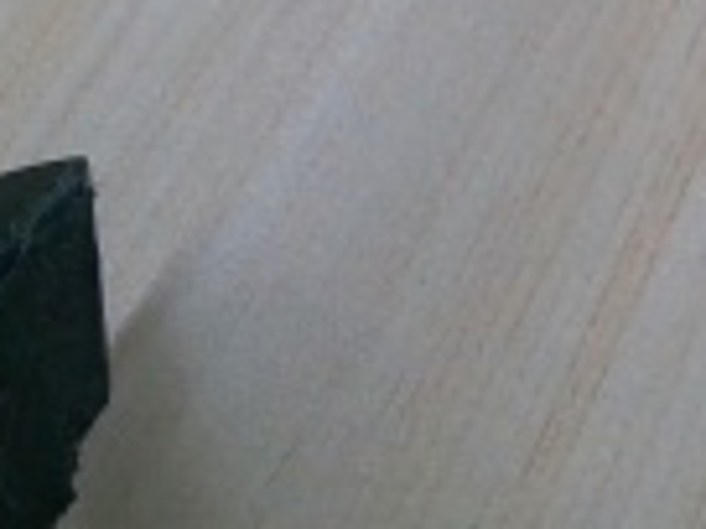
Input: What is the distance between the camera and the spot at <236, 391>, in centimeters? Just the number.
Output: 10.8
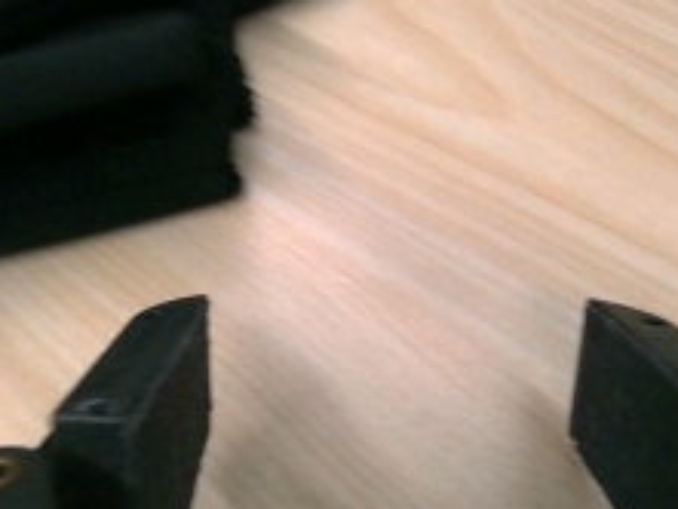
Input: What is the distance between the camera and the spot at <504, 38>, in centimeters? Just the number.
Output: 16.0
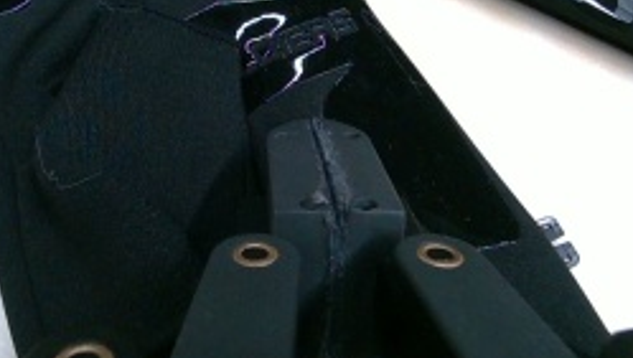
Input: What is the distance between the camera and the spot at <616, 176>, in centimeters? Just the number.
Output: 14.3
